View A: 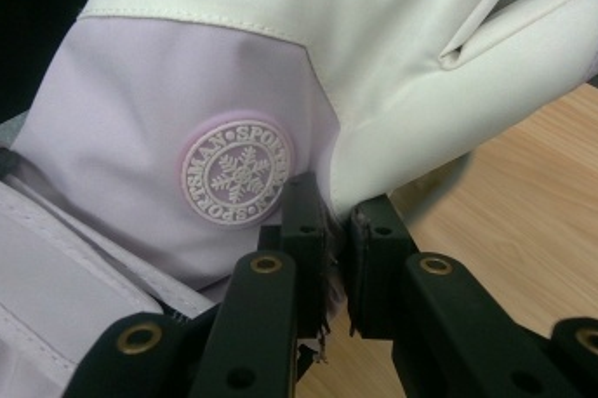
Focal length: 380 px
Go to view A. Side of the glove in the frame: left.
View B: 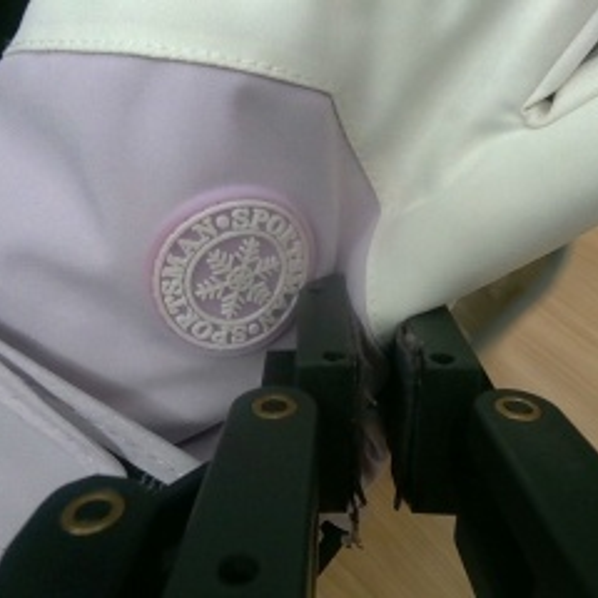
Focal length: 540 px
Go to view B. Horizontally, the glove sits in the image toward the left.
